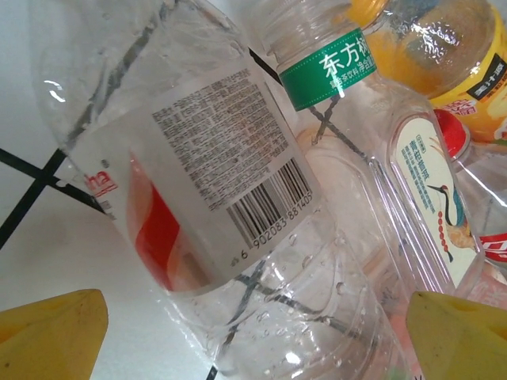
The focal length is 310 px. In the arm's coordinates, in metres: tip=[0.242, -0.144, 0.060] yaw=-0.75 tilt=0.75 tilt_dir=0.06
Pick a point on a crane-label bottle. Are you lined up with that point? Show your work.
Crane-label bottle: at (432, 191)
Spot straight below the gripper: (191, 274)
Gap right in the image ≈ 0.083 m
Gap up in the image ≈ 0.037 m
Image right, in the arm's axes = (cos(yaw), sin(yaw)) = (cos(-0.75), sin(-0.75)) = (0.732, -0.682)
Image up, in the arm's axes = (-sin(yaw), cos(yaw)) = (0.682, 0.732)
Move = gap right × image right + gap up × image up = 0.083 × (0.732, -0.682) + 0.037 × (0.682, 0.732) = (0.086, -0.030) m
Goal = tip + move = (0.242, -0.144) + (0.086, -0.030) = (0.328, -0.174) m
Distance to move = √(0.086² + (-0.030)²) = 0.091 m
Lined up (within 0.02 m)? 0.091 ≥ 0.02, so no
